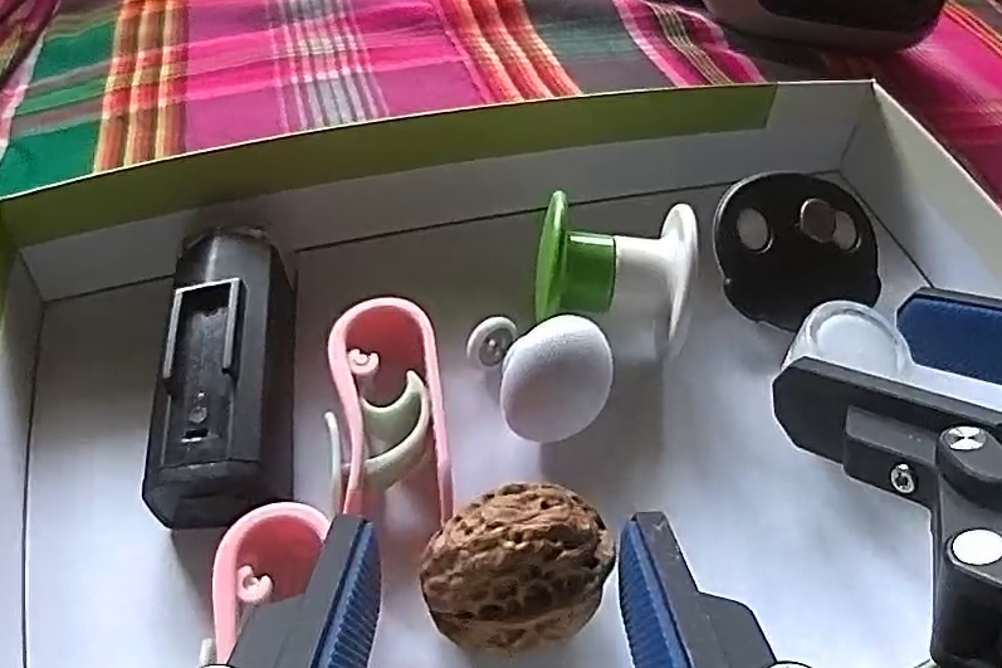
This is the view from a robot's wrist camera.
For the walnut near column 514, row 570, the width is 3 cm.
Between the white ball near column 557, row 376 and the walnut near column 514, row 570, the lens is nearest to the walnut.
